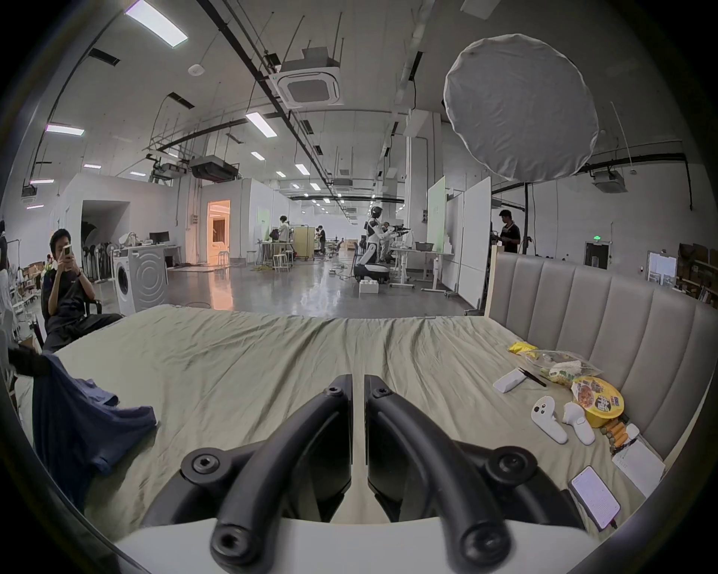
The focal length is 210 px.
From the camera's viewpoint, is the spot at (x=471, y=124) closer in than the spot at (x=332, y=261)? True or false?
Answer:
true
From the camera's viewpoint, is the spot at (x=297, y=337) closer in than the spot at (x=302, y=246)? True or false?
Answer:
true
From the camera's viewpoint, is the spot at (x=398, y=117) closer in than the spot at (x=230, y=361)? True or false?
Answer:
false
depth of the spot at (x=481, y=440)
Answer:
around 0.306 meters
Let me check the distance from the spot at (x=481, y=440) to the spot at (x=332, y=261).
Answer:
around 6.634 meters
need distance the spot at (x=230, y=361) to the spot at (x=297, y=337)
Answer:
around 0.268 meters
